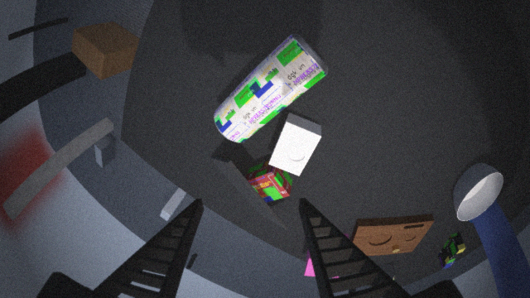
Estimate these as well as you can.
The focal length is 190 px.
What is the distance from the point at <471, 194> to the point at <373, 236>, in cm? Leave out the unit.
24

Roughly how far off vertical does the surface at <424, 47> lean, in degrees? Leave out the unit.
90

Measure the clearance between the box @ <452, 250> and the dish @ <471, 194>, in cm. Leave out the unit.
12

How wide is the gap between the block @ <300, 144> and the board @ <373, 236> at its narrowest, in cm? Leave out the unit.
17

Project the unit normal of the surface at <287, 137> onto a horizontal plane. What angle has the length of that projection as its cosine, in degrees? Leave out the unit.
90

